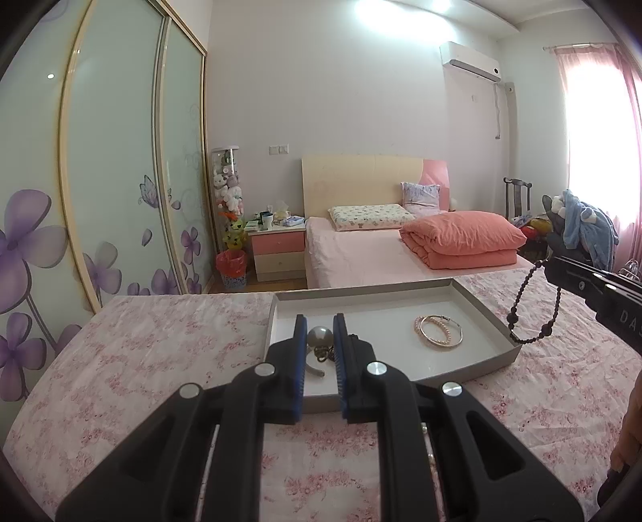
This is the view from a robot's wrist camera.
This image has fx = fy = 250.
<question>Depth estimate for the floral cloth at (161, 341), please.
a) 1.05 metres
b) 0.58 metres
c) 0.18 metres
d) 0.32 metres</question>
<answer>d</answer>
<question>Depth estimate for the spot at (332, 145), please.
a) 9.28 metres
b) 4.40 metres
c) 19.56 metres
d) 2.09 metres</question>
<answer>d</answer>
<question>Depth estimate for the grey tray at (474, 302), please.
a) 0.21 metres
b) 0.35 metres</question>
<answer>b</answer>
<question>Depth estimate for the spot at (382, 227), please.
a) 1.86 metres
b) 6.01 metres
c) 1.03 metres
d) 3.34 metres</question>
<answer>a</answer>
<question>Depth estimate for the spot at (177, 286), please.
a) 0.89 metres
b) 1.45 metres
c) 3.89 metres
d) 2.38 metres</question>
<answer>b</answer>
<question>Depth estimate for the spot at (269, 340), please.
a) 0.30 metres
b) 0.15 metres
c) 0.07 metres</question>
<answer>a</answer>
<question>Does the spot at (338, 237) fall at a range of less than 0.8 metres from the camera?
a) No
b) Yes</question>
<answer>a</answer>
<question>Which is at a greater distance from the camera, the spot at (287, 224) or the spot at (324, 412)?
a) the spot at (324, 412)
b) the spot at (287, 224)</question>
<answer>b</answer>
